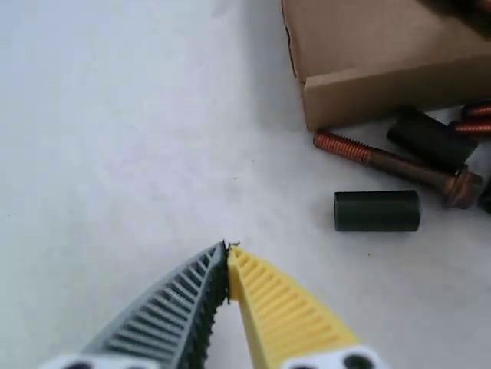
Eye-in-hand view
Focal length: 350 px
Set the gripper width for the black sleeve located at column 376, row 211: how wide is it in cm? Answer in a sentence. To grasp the black sleeve located at column 376, row 211, the gripper must open about 2 centimeters.
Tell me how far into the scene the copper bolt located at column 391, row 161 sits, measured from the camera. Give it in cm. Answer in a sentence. In this image, the depth of the copper bolt located at column 391, row 161 is roughly 16 centimeters.
